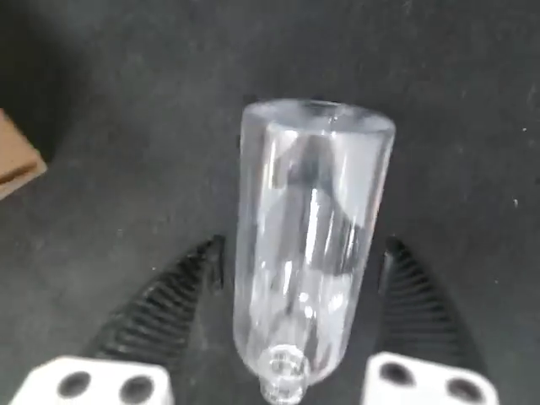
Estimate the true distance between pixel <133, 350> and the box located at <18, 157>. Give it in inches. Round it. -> 3
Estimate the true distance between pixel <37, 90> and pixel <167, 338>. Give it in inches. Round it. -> 4
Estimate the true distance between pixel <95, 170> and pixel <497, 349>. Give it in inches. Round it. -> 7
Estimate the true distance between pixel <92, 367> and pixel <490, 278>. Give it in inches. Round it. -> 5
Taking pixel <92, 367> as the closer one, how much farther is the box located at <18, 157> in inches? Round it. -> 2
